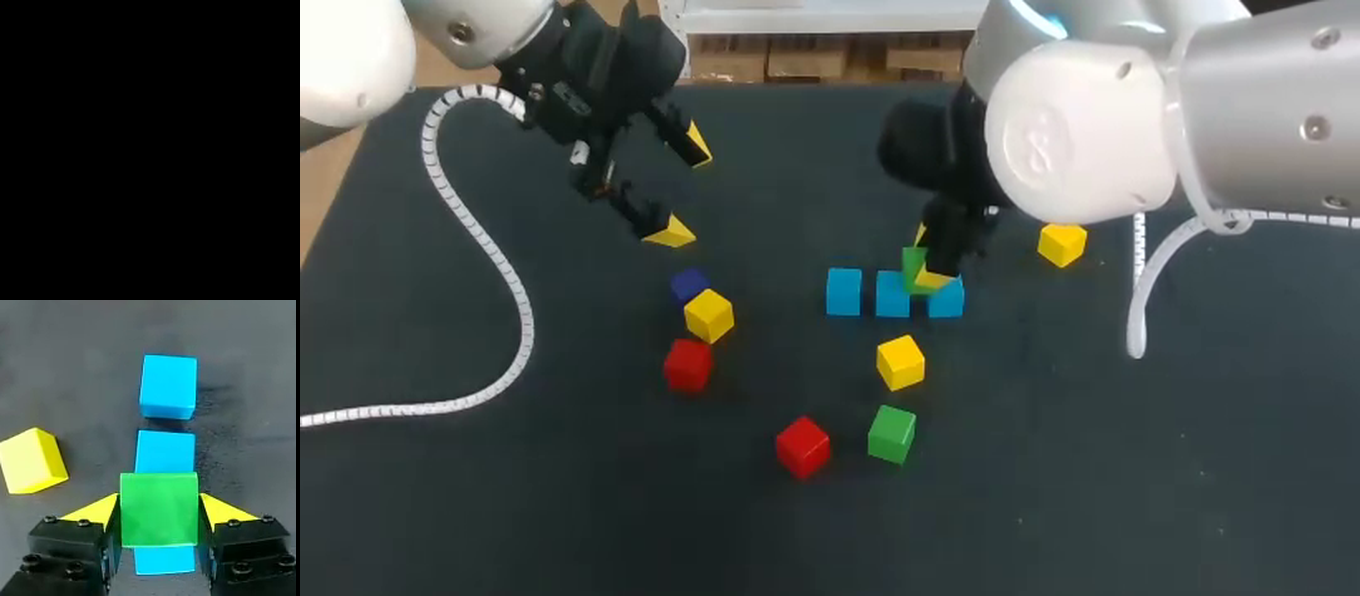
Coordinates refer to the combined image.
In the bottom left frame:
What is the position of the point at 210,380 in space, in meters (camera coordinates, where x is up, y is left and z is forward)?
(0.045, -0.042, 0.171)

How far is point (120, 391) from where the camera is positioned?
0.172 m

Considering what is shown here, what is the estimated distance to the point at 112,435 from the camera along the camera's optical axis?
168mm

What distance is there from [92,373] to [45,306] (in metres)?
0.079

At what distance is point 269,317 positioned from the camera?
0.175 m

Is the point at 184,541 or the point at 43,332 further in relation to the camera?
the point at 43,332

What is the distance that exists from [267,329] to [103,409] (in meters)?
0.138

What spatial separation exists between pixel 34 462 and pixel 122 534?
69 mm

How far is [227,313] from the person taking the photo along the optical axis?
177mm

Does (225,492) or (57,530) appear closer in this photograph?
(57,530)

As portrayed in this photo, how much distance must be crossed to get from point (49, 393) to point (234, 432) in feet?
0.420

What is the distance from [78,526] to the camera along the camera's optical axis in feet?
0.276

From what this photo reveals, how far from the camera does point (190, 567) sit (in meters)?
0.127

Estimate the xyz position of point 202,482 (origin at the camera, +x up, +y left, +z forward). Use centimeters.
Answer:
(-2.2, -3.3, 16.2)

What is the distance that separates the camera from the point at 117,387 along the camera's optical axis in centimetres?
17.2

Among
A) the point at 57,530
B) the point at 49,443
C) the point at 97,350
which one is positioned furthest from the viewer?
the point at 97,350

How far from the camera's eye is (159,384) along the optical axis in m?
0.141

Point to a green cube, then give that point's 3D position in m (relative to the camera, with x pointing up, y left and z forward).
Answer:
(158, 508), at (-0.024, -0.004, 0.101)
